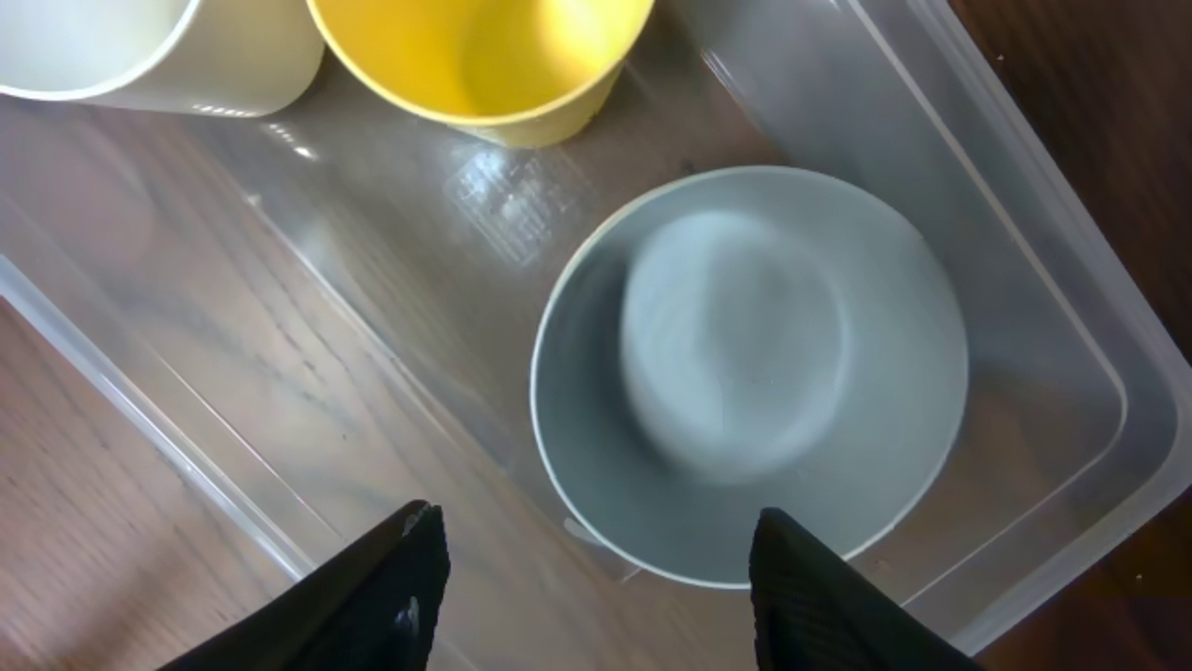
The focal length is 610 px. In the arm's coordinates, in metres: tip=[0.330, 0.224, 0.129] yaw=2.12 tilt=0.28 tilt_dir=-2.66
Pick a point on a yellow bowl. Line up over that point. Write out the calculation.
Yellow bowl: at (498, 66)
Going straight down, the gripper lands at: (585, 381)
Offset right in the image ≈ -0.031 m
Offset up in the image ≈ 0.110 m
Image right, in the arm's axes = (cos(yaw), sin(yaw)) = (cos(2.12), sin(2.12)) = (-0.522, 0.853)
Image up, in the arm's axes = (-sin(yaw), cos(yaw)) = (-0.853, -0.522)
Move = offset right * image right + offset up * image up = -0.031 * (-0.522, 0.853) + 0.110 * (-0.853, -0.522) = (-0.078, -0.084) m
Goal = tip + move = (0.330, 0.224) + (-0.078, -0.084) = (0.252, 0.140) m
Length of the move = sqrt((-0.078)^2 + (-0.084)^2) = 0.115 m
Lined up already (within 0.02 m)? 0.115 >= 0.02, so no
